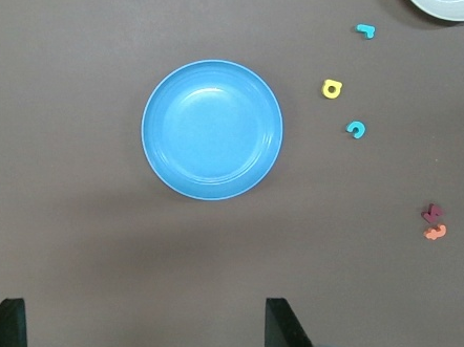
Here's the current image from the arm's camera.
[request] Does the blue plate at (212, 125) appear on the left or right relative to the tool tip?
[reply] right
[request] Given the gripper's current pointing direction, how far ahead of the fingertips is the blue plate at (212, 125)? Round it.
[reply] 43 cm
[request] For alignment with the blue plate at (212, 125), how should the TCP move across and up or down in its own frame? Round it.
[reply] right: 7 cm, up: 7 cm
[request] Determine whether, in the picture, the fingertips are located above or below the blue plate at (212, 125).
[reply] below
